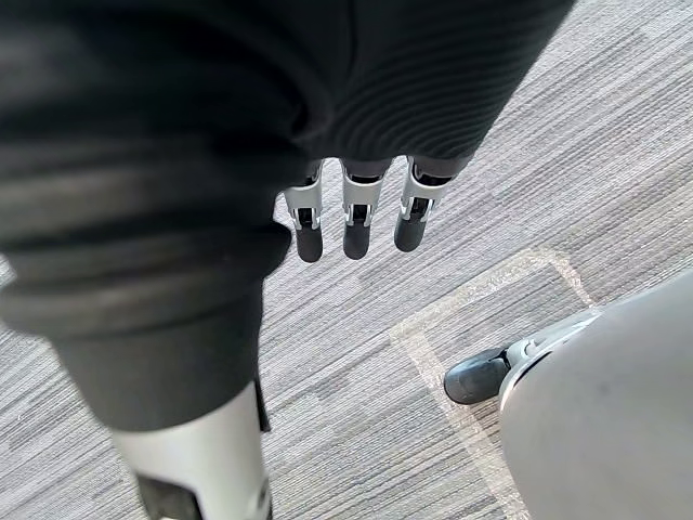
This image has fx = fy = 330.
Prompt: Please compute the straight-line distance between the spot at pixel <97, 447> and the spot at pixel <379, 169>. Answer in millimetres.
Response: 919 mm.

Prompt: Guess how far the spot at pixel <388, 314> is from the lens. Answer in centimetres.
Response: 57.8 cm.

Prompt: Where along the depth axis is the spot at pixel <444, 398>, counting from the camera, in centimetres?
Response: 53.0 cm.

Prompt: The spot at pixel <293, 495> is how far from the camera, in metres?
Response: 0.576 m.

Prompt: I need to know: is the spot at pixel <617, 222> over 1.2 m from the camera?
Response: No.

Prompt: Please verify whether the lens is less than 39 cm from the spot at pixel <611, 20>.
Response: No.

